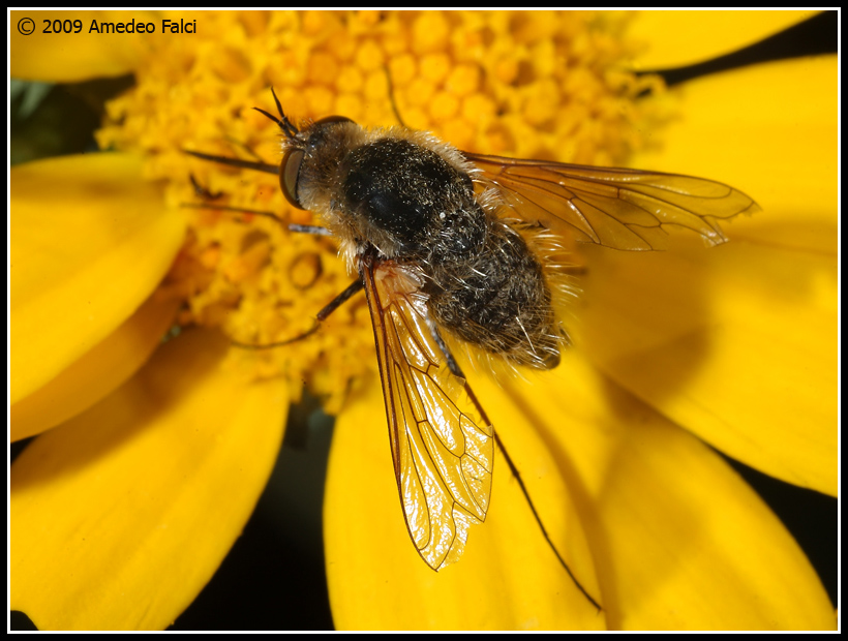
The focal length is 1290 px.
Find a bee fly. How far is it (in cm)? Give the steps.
Location: (465, 280)
Opposite edges: (420, 553), (486, 156)
Size in the image = √((486 - 420)² + (553 - 156)²) = 402 px
Physical size ≈ 1.0 cm
Distance from the camera = focal length × physical size / size in the image = 1290 × 1.0 / 402 = 3.2 cm
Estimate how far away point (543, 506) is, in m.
0.036
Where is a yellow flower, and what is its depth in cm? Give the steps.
Location: (265, 284)
Opposite edges: (17, 322), (829, 340)
Size in the image = √((829 - 17)² + (340 - 322)²) = 812 px
Physical size ≈ 2.3 cm
Distance from the camera = focal length × physical size / size in the image = 1290 × 2.3 / 812 = 3.7 cm
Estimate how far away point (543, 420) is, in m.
0.038
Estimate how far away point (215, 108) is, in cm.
3.6
